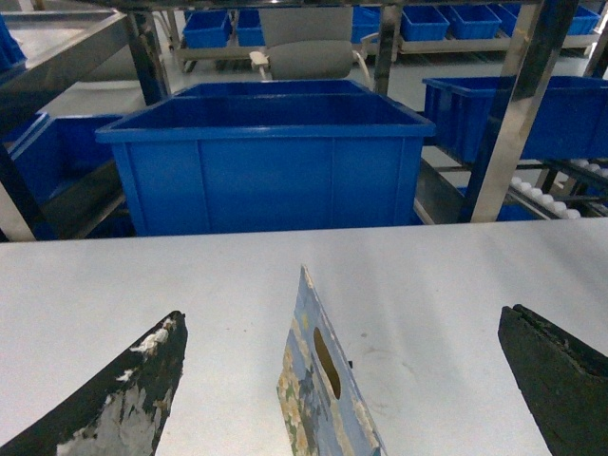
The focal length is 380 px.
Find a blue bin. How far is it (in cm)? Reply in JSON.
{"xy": [178, 152], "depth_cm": 52.2}
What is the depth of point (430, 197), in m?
0.719
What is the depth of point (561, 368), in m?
0.081
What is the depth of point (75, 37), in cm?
77.4
